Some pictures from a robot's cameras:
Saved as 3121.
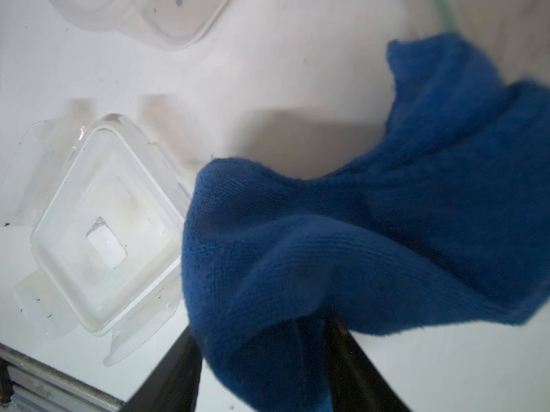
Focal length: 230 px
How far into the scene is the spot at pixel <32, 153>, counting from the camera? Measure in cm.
18.1 centimetres
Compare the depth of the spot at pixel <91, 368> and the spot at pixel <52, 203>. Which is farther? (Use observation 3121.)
the spot at pixel <91, 368>
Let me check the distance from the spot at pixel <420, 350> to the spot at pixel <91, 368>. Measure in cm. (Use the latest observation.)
29.8 centimetres
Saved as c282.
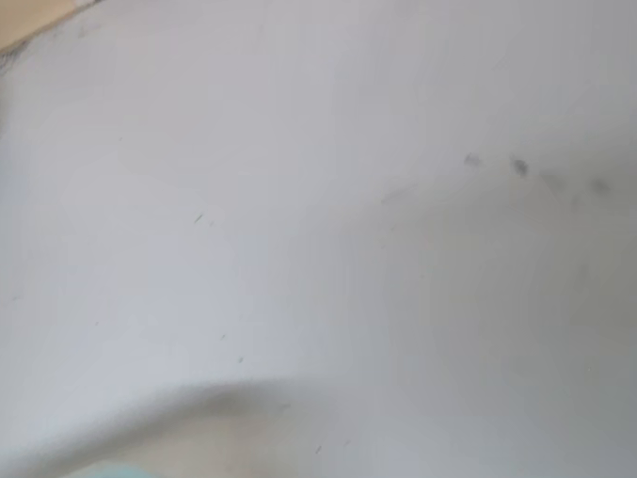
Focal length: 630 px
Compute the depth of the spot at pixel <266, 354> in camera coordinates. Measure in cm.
29.4 centimetres
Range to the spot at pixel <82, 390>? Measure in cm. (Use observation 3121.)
24.9 centimetres
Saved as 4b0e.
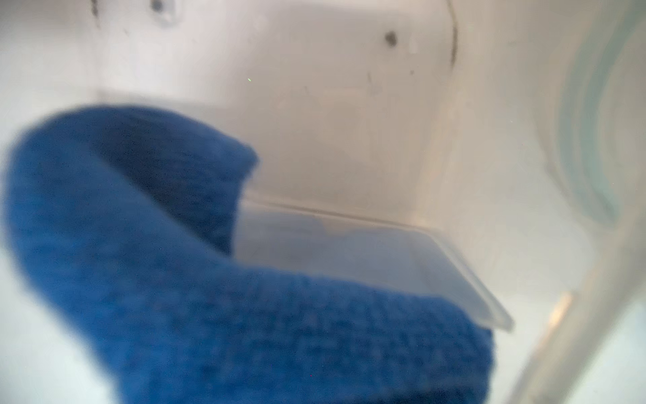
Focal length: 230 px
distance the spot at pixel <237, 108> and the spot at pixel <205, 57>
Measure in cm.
1.9 centimetres
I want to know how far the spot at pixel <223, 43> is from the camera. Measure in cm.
8.0 centimetres
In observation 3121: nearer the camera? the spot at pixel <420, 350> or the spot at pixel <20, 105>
the spot at pixel <420, 350>
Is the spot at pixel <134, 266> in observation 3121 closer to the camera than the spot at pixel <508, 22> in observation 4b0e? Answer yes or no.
no
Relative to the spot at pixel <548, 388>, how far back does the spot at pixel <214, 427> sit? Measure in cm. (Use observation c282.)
4.2 centimetres
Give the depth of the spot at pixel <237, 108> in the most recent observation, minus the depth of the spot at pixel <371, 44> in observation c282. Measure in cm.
-26.8 centimetres
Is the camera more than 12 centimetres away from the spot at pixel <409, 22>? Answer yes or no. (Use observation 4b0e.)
no
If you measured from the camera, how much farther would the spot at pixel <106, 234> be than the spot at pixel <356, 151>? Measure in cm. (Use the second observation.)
5.0 centimetres
